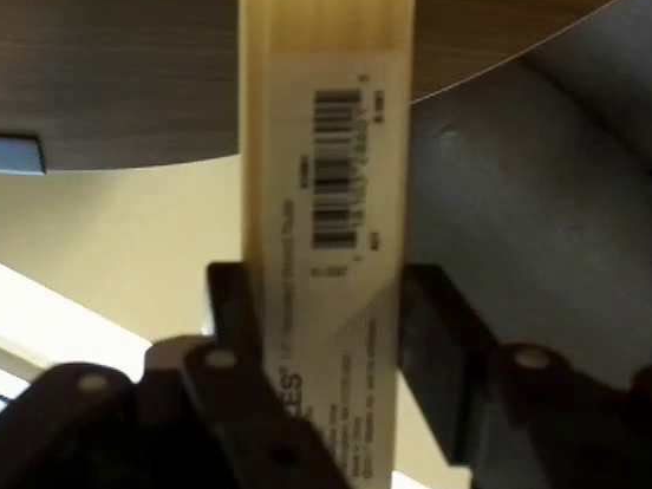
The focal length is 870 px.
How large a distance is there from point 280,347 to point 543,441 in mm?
68

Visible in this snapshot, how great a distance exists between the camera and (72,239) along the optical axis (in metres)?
0.911

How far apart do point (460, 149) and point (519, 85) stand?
0.152 meters

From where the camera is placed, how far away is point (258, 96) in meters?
0.155

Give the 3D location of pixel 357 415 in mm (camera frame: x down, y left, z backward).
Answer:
(33, -5, -172)

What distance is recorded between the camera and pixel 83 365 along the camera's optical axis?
11.6 cm

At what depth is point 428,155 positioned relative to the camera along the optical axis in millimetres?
1085

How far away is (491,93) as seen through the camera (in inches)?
44.59

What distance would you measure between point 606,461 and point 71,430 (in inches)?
2.41

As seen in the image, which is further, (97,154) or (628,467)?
(97,154)

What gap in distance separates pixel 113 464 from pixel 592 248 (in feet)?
3.803

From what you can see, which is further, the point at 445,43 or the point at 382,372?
the point at 445,43

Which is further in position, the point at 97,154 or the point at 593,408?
the point at 97,154

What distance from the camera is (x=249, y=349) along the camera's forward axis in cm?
13.1

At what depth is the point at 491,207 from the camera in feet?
3.753

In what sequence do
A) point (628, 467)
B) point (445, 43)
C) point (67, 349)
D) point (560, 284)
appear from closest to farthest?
1. point (628, 467)
2. point (445, 43)
3. point (67, 349)
4. point (560, 284)

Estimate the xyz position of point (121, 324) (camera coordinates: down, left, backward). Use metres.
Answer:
(0.088, 0.224, -0.928)

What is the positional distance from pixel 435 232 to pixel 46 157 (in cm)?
77.9

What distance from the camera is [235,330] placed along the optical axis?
13.7cm

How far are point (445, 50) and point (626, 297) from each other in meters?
0.931

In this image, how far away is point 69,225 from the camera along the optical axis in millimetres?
913

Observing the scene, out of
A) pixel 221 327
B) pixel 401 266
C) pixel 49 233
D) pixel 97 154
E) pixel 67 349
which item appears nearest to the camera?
pixel 221 327

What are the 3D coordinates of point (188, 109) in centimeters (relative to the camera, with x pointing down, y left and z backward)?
(-6.8, 6.8, -42.6)
